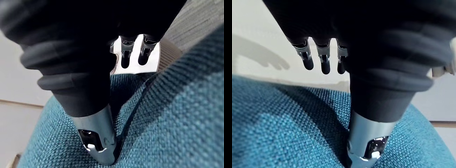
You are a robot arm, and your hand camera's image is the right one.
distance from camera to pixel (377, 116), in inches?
2.7 inches
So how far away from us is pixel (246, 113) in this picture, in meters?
0.096 meters
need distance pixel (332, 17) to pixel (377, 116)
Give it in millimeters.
64 millimeters
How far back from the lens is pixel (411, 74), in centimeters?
5.6 centimeters
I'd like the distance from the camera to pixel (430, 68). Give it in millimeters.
58 millimeters
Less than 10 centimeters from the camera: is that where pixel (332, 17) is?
yep
